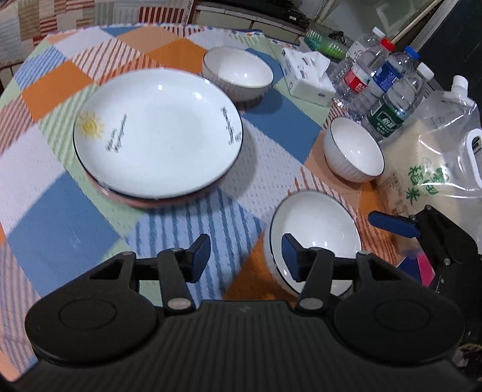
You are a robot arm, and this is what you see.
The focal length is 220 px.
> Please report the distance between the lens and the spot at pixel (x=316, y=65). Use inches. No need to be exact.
16
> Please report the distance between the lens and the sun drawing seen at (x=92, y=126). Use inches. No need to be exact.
8
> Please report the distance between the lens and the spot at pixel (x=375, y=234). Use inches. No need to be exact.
13
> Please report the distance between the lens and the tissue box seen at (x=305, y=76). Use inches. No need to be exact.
15
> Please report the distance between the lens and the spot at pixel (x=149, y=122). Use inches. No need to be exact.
10
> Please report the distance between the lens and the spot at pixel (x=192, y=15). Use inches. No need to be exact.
37
